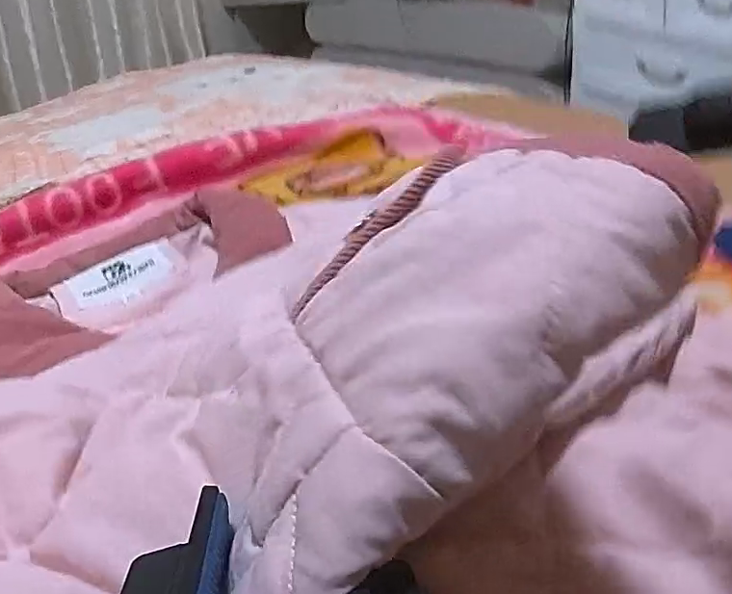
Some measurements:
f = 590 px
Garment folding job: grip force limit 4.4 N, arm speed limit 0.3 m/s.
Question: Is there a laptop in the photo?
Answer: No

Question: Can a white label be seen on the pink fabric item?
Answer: Yes

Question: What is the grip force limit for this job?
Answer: 4.4 N

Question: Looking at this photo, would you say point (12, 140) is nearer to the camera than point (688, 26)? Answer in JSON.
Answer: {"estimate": true}

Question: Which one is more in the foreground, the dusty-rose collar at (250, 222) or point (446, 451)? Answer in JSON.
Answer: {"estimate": "point (446, 451)"}

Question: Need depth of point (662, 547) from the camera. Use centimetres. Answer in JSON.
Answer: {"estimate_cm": 17.3}

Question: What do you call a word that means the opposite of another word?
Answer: An antonym

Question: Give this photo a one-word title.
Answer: Laundry

